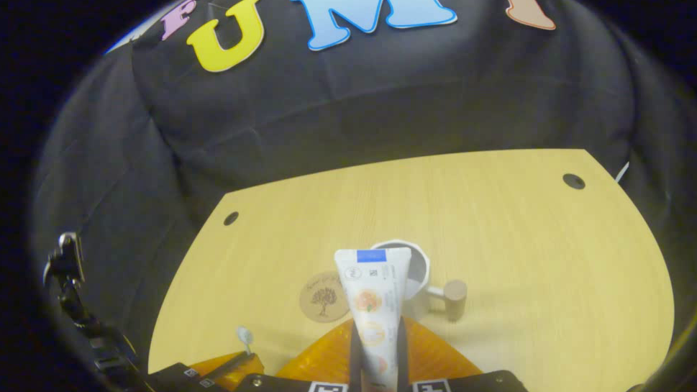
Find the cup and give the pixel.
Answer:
[413, 269]

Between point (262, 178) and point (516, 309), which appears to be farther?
point (262, 178)

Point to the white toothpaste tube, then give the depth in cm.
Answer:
(373, 306), 11.4 cm

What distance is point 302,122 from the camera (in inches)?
24.62

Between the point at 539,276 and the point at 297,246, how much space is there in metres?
0.436

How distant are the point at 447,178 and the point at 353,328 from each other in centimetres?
43.9

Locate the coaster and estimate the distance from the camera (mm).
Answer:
[324,295], 335 mm

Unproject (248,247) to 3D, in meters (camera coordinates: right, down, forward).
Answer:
(-0.233, 0.126, 0.486)

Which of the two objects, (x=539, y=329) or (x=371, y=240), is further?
(x=371, y=240)

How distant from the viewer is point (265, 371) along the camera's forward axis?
0.241 metres

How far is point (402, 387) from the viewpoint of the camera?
0.060 metres

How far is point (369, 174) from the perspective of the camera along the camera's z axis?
1.885ft

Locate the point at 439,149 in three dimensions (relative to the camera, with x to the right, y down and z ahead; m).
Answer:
(0.236, -0.144, 0.570)

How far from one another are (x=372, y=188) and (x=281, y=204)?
0.238 meters

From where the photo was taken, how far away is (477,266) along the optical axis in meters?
0.292

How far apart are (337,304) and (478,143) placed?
1.769 ft

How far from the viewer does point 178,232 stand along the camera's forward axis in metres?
0.875

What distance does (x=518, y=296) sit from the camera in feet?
0.743

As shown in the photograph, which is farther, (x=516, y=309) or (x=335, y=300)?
(x=335, y=300)

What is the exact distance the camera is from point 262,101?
60.7cm
